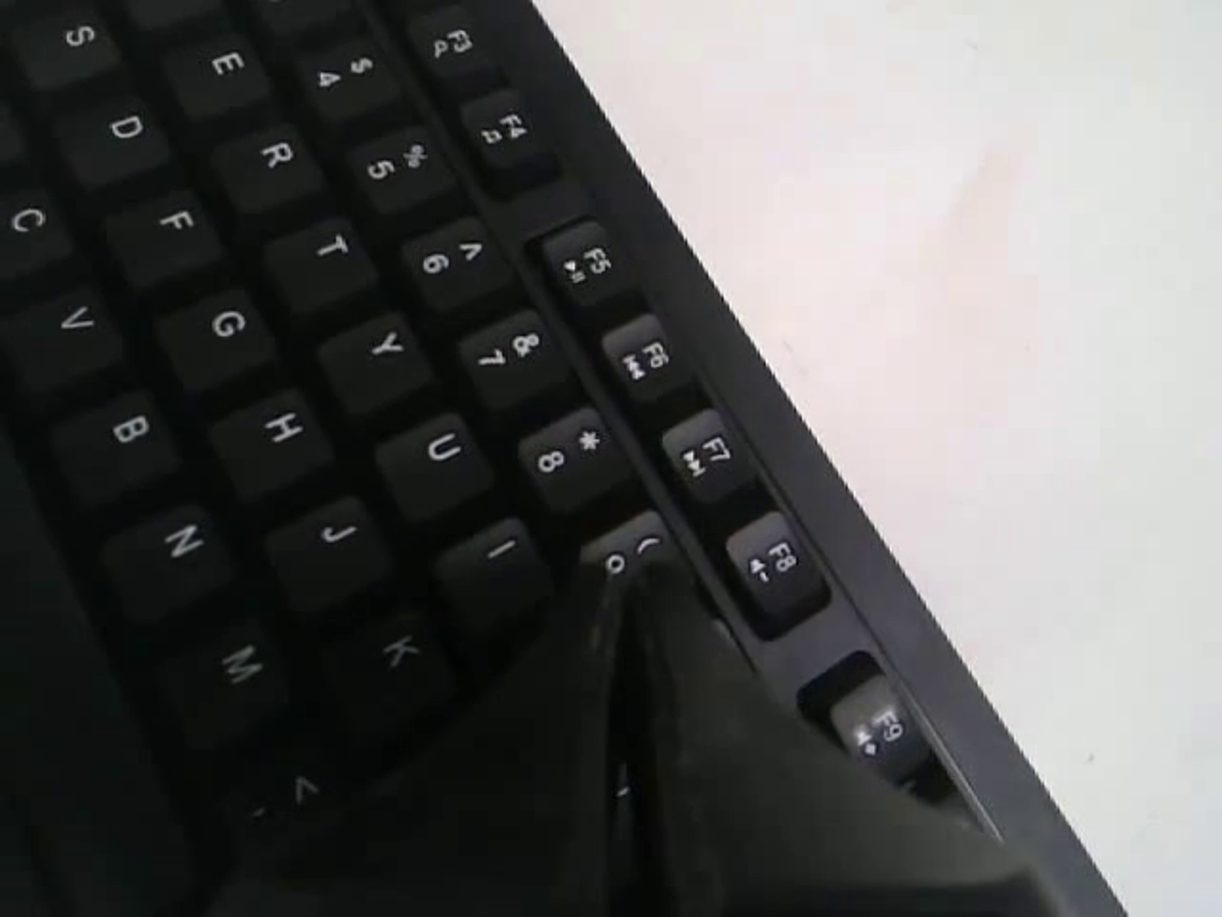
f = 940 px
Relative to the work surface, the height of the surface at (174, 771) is 2.1 cm.
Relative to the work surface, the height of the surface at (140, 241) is 2.1 cm.
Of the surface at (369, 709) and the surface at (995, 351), the surface at (369, 709) is higher.
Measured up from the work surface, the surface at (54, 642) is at 2.0 cm.
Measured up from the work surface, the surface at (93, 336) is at 2.1 cm.
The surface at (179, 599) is 2.1 cm above the work surface.
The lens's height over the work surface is 16.2 cm.
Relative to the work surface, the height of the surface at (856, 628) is 2.2 cm.
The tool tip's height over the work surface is 4.0 cm.
